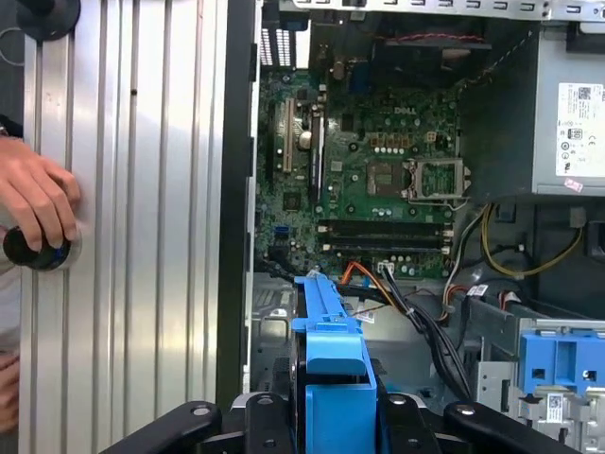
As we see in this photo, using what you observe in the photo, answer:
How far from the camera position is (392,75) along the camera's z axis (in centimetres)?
37.5

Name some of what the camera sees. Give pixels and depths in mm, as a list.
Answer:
- table [141,190]: 473 mm

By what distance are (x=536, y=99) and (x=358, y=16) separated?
0.541ft

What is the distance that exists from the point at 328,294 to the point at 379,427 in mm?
78

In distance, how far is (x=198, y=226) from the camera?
0.472m

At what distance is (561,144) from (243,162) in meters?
0.267

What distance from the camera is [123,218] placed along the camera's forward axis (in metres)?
0.473

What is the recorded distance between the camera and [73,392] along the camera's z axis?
1.551ft

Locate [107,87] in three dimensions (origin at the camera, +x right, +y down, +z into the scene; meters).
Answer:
(-0.246, -0.184, 0.471)

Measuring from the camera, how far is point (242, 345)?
30.3 cm

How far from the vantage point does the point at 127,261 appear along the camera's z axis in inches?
18.70

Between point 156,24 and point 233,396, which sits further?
point 156,24

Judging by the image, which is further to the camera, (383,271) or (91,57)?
(91,57)

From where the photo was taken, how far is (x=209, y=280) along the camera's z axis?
48.0cm

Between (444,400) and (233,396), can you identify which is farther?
(444,400)

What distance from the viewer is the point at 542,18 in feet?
0.979

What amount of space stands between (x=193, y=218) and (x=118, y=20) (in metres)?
0.268

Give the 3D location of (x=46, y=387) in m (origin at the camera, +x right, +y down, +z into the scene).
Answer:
(-0.324, 0.197, 0.472)
